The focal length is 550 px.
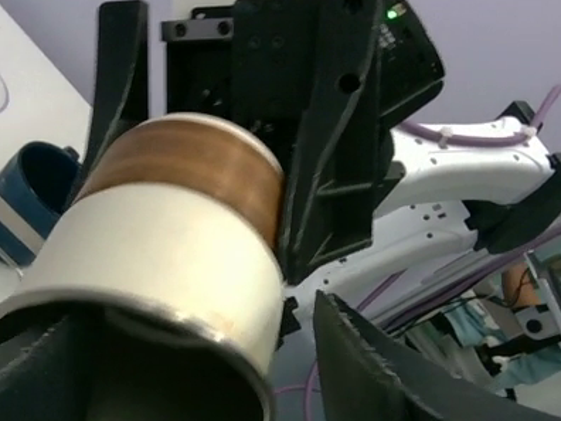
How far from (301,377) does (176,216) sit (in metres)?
0.75

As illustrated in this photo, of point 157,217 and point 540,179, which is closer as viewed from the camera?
point 157,217

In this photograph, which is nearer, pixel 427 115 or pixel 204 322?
pixel 204 322

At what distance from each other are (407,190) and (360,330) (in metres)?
0.31

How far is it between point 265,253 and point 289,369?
2.328 feet

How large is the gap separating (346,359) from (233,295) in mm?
35

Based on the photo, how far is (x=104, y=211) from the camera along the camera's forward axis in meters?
0.14

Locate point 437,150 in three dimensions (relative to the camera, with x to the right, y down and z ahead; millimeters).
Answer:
(117, -44, 428)

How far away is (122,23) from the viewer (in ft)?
0.74

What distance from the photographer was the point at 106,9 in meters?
0.23

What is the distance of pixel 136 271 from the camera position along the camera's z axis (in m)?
0.12

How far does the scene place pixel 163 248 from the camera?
128mm

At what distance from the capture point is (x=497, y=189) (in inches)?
18.59

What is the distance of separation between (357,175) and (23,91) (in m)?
0.58

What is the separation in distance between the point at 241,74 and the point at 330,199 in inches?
2.46

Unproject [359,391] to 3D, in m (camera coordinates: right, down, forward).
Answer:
(0.014, 0.033, 0.100)

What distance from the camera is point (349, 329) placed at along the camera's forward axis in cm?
11.6

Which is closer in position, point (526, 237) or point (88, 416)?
point (88, 416)

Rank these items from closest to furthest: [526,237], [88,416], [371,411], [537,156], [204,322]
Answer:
[371,411] < [204,322] < [88,416] < [537,156] < [526,237]

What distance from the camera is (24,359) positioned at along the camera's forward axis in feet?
0.32

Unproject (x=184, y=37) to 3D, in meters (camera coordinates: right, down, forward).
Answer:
(-0.041, -0.074, 0.237)

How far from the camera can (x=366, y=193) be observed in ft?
0.73

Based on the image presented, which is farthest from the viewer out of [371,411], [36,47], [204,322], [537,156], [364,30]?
[36,47]
